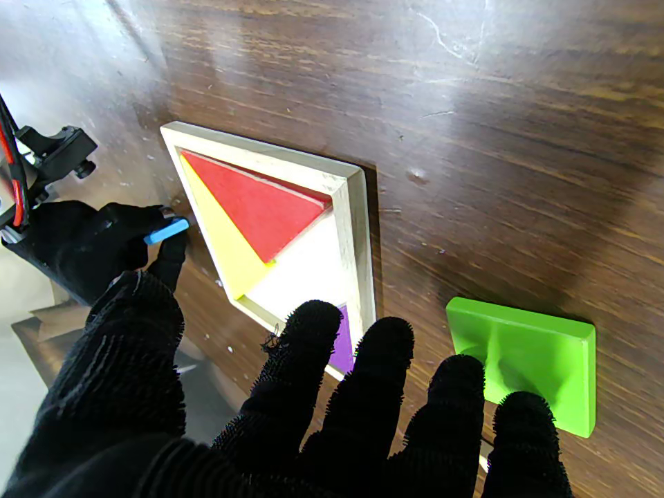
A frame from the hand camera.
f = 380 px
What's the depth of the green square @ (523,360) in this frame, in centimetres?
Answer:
Around 13.9 centimetres.
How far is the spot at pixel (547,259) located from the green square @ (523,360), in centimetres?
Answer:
Around 4.1 centimetres.
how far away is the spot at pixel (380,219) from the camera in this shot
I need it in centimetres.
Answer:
I'd say 16.3 centimetres.
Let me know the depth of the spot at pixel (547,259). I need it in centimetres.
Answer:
The spot at pixel (547,259) sits about 12.0 centimetres away.
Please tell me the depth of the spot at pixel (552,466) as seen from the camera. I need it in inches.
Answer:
Somewhere near 3.9 inches.
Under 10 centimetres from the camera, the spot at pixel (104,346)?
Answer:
yes
